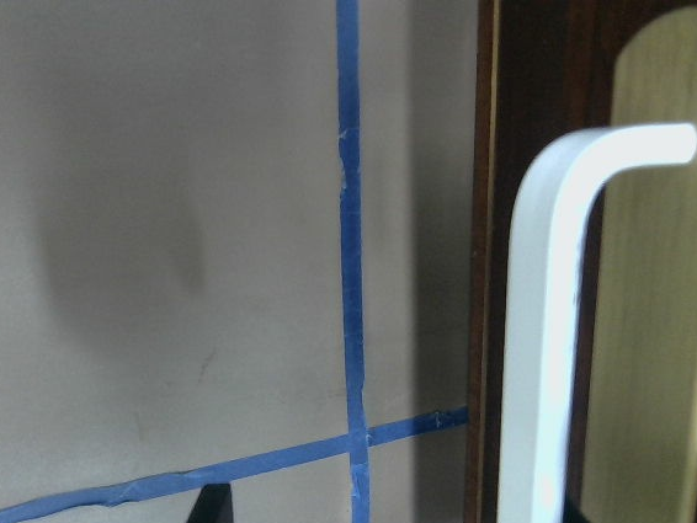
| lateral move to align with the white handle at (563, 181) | right 0.039 metres |
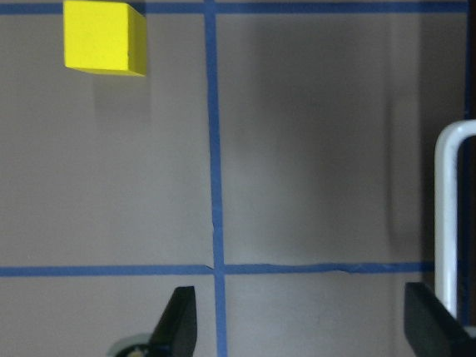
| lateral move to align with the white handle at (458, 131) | right 0.090 metres |
